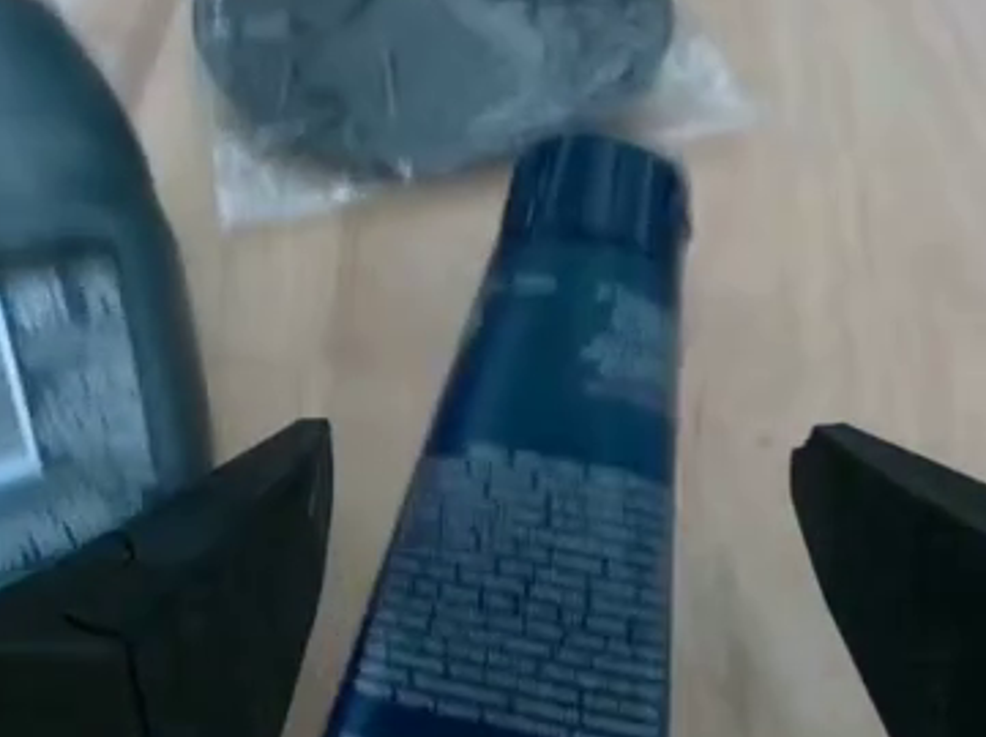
How far would the fingers have to move in a straight line to touch the blue tube near 536,487? Measure in inches. Answer: 0.2 inches
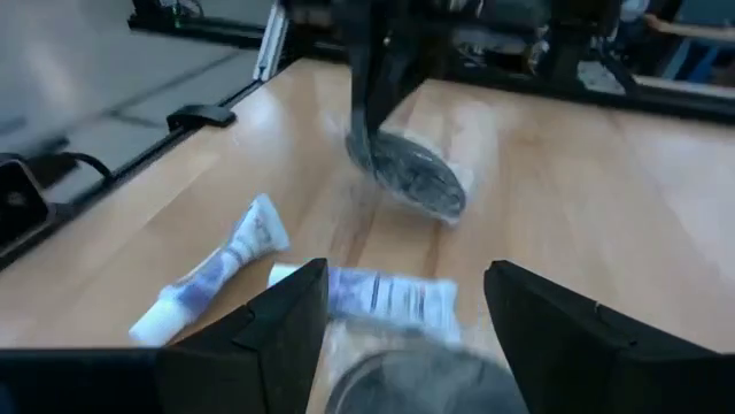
How far would the fingers have to move in a straight line to touch the disc near 415,174? Measure in inches. Answer: 5.6 inches
